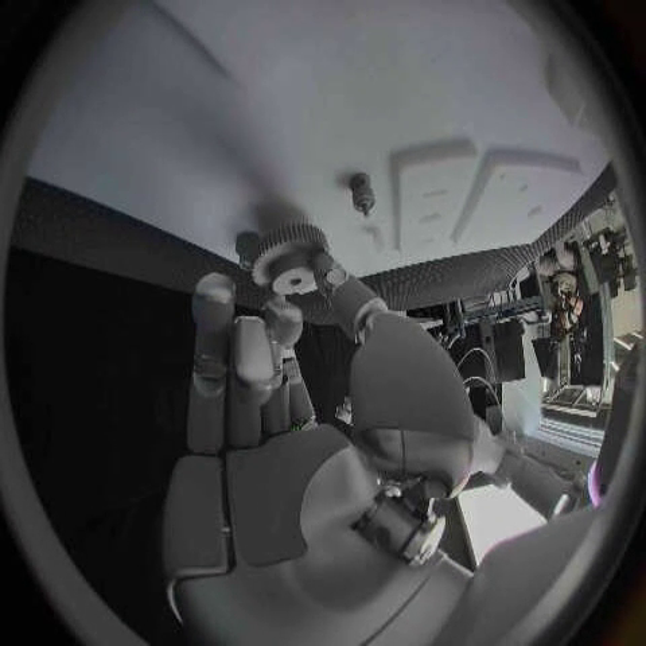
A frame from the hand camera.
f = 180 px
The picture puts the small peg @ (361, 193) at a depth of 9cm.
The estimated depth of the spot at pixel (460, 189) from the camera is 9cm.
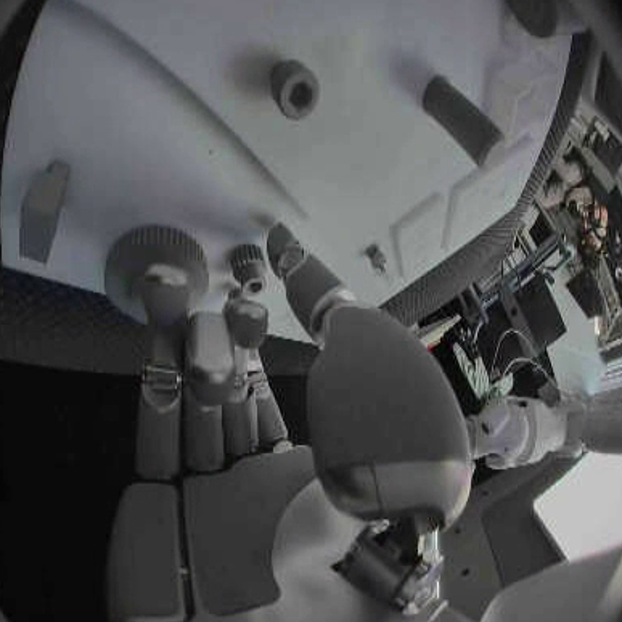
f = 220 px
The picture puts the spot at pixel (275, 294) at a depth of 18cm.
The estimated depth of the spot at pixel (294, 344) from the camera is 32cm.
